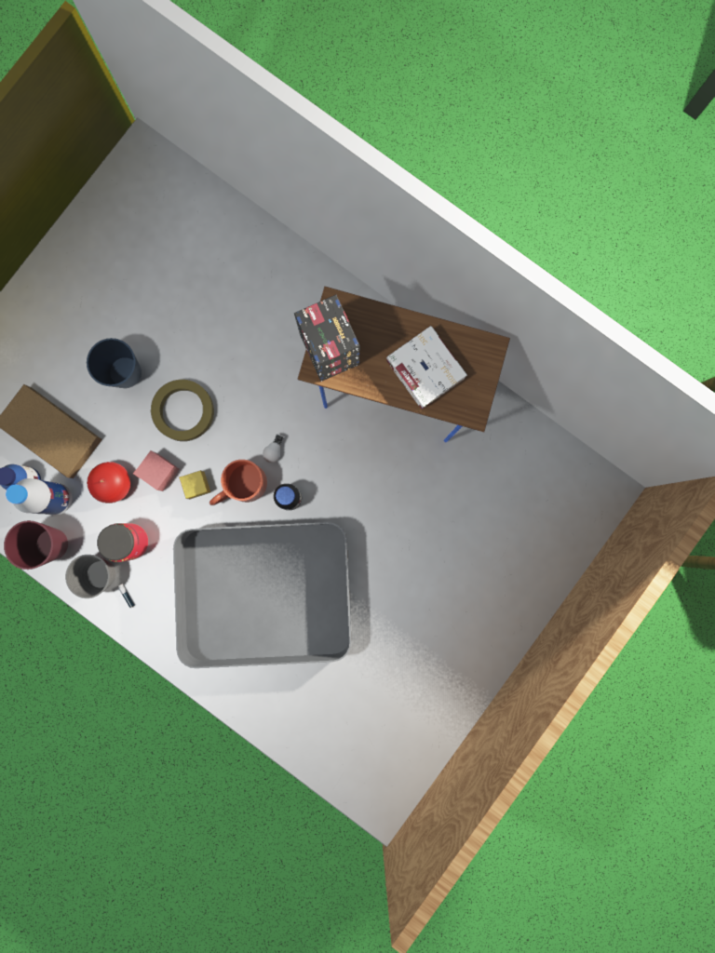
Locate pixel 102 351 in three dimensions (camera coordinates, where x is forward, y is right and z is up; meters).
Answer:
(1.476, -0.440, 0.217)

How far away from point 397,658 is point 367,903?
0.930 meters

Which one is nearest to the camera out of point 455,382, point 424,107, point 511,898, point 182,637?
point 455,382

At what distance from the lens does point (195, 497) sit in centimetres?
151.5

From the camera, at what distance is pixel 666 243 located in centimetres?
220.1

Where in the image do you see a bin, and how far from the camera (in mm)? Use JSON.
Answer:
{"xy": [262, 595], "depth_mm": 1506}

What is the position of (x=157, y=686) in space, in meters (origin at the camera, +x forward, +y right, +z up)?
(2.120, -0.496, -0.522)

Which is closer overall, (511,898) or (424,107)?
(511,898)

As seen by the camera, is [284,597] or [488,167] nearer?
[284,597]

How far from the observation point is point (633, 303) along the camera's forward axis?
7.184ft

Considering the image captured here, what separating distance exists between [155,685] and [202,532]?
77.1cm

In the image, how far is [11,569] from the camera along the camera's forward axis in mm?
2138

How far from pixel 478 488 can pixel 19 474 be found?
2.593 ft

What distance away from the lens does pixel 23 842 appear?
2093 mm

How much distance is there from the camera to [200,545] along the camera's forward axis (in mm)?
1512

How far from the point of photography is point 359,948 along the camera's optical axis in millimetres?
2079

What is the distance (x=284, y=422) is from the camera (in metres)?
1.530

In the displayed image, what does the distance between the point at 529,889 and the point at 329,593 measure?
1.100 metres
